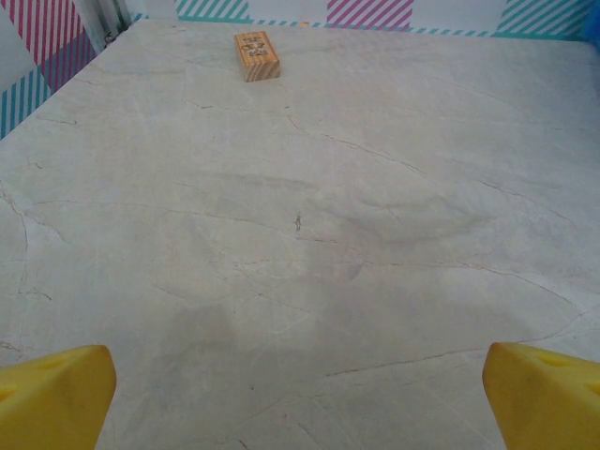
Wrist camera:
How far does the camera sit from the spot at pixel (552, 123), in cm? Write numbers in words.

Twenty-five centimetres

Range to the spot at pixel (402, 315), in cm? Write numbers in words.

Sixteen centimetres

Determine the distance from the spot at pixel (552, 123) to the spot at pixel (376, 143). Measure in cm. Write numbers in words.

Thirteen centimetres

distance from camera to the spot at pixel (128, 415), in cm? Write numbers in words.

Fourteen centimetres

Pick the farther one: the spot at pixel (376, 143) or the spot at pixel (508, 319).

The spot at pixel (376, 143)

